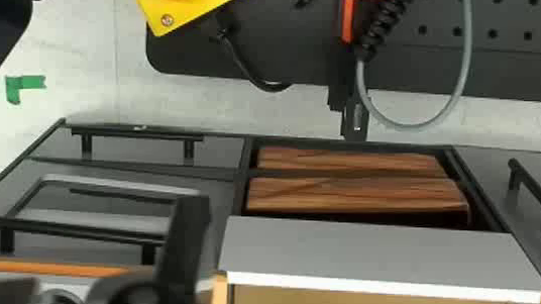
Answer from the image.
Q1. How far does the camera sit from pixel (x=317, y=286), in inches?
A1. About 32.8 in

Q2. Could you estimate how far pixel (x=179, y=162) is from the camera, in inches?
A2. About 46.9 in

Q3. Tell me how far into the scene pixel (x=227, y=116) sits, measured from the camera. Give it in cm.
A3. About 134.9 cm

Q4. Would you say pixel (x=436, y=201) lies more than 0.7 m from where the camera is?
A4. Yes

